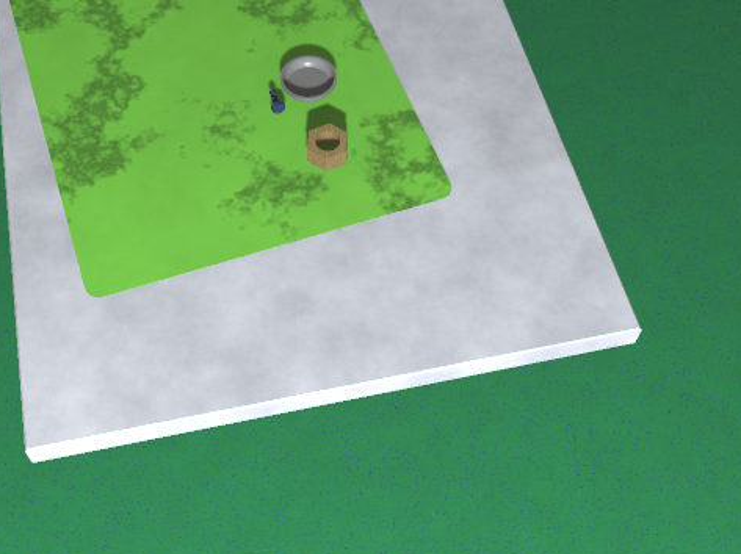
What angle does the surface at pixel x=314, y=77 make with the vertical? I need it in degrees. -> ~89°.
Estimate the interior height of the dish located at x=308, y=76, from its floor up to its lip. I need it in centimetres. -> ~1.0 cm.
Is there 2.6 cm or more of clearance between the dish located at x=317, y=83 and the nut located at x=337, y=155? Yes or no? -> Yes.
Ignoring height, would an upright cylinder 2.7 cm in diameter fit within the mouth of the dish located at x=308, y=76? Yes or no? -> Yes.
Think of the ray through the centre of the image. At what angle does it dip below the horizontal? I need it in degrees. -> ~59°.
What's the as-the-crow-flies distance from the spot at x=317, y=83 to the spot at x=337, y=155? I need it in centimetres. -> ~10.8 cm.
